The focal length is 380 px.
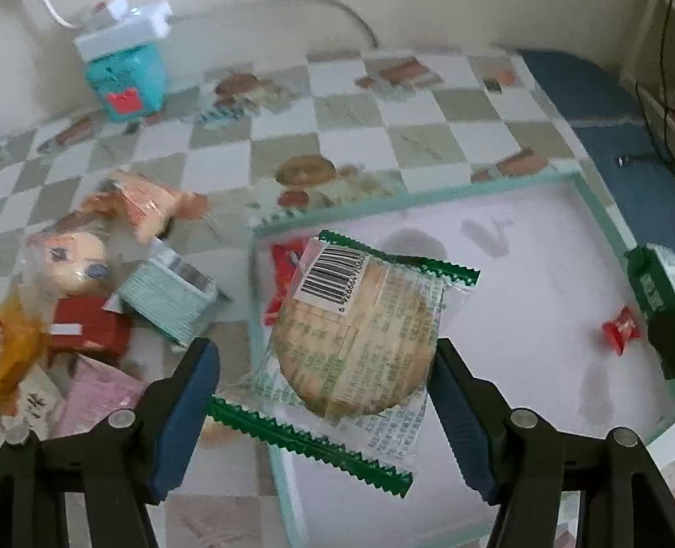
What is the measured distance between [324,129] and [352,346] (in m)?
0.294

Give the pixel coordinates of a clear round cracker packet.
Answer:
(356, 335)

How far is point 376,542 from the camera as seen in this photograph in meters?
0.188

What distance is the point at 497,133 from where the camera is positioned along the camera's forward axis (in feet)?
1.125

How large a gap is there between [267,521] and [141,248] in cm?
23.7

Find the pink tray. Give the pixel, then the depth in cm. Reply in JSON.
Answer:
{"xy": [535, 335], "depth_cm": 24.5}

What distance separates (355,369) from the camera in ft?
0.334

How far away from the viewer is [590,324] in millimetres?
244

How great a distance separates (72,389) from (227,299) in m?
0.134

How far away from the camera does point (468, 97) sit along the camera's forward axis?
0.373m

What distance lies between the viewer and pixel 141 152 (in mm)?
351

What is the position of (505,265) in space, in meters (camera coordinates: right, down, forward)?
(0.130, -0.005, 0.272)

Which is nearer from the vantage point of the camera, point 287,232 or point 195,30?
point 287,232

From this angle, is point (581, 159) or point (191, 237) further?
point (581, 159)

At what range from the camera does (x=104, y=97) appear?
13.30 inches

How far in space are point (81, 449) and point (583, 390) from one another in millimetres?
286

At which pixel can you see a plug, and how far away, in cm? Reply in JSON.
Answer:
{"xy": [105, 11], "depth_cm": 26.2}

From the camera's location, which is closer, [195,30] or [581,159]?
[581,159]

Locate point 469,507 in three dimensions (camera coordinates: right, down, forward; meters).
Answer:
(0.084, 0.148, 0.194)

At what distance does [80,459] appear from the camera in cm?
6.1
